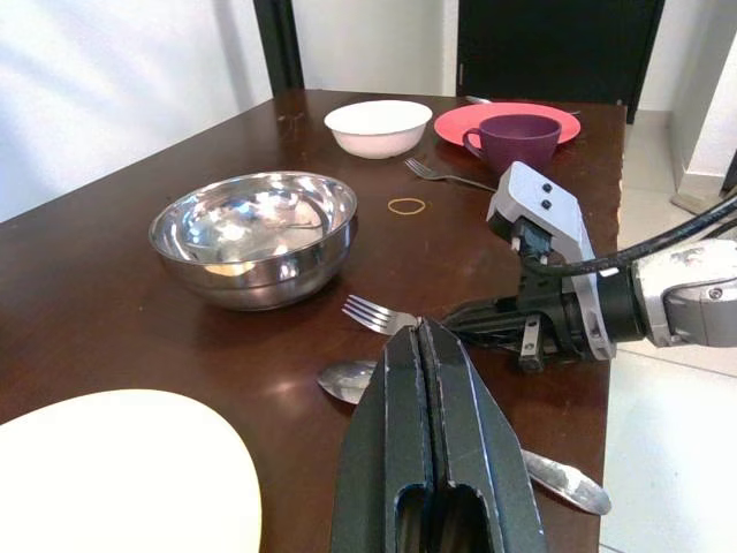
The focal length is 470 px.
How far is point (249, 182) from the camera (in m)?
0.424
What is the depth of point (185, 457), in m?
0.258
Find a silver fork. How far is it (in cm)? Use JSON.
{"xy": [385, 322], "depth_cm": 35.1}
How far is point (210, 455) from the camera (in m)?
0.256
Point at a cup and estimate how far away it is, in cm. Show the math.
Position in the image: (500, 143)
Endpoints: (466, 147), (558, 139)
Size in the image = sqrt((558 - 466)^2 + (147 - 139)^2) = 92 px
True size ≈ 11.1 cm
Distance = focal length * true size / size in the image = 470 * 11.1 / 92 = 56.7 cm
